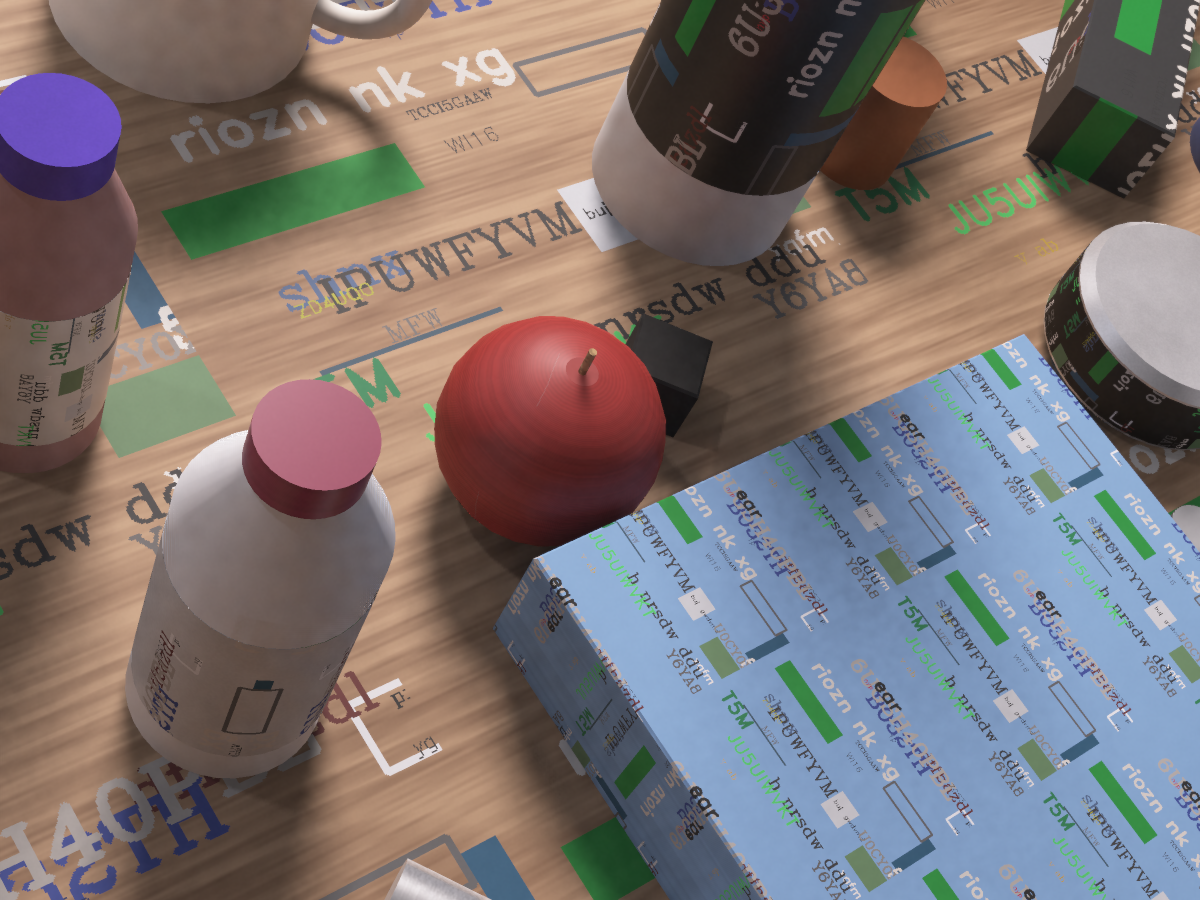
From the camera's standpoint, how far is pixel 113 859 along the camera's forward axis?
512 mm

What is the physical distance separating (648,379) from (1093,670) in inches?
6.39

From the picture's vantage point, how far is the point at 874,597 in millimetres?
580

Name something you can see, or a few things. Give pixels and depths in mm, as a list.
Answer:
- cylinder (888, 118): 706 mm

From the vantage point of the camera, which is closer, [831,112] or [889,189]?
[831,112]

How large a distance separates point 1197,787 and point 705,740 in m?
0.157

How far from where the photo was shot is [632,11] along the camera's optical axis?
75.2 centimetres

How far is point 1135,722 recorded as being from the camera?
1.920ft

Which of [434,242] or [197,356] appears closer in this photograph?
[197,356]

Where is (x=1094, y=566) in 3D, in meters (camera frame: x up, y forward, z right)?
(-0.037, 0.614, 0.156)

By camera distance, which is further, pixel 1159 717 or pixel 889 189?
pixel 889 189

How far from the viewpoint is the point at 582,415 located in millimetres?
559

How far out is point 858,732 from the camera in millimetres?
552

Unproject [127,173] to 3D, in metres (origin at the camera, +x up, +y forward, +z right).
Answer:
(0.090, 0.634, -0.154)

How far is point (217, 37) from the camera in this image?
0.634 metres

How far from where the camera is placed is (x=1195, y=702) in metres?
0.597

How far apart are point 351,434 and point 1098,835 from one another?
0.258m

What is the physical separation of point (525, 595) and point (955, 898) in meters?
0.147
